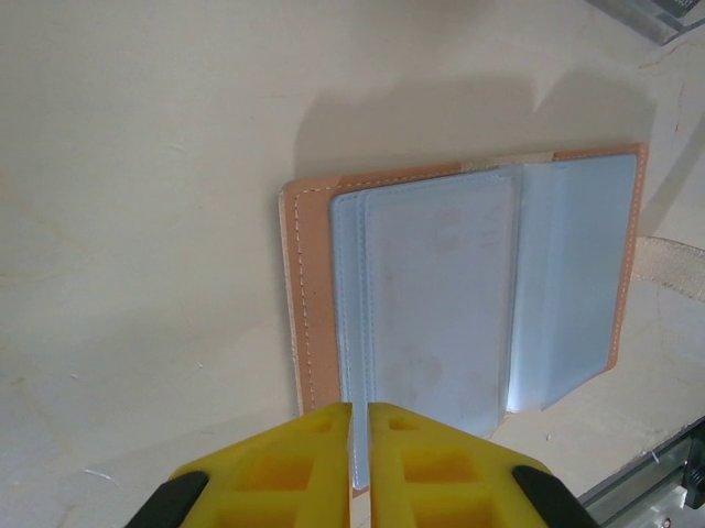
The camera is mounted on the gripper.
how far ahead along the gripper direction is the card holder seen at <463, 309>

5.0 centimeters.

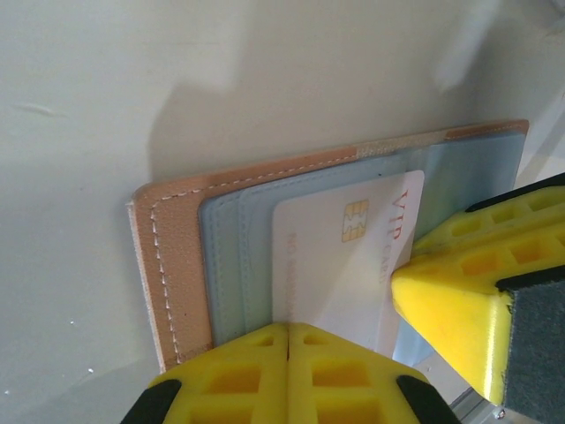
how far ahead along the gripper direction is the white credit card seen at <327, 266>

1.0 centimeters.

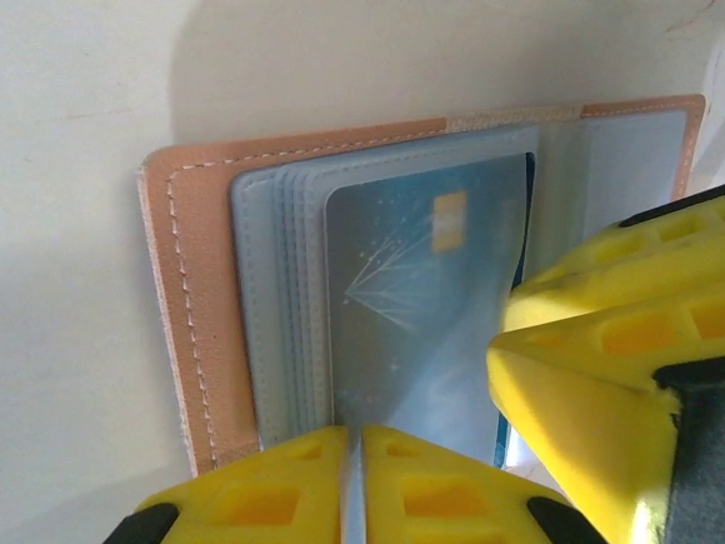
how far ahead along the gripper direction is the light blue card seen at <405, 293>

1.0 centimeters.

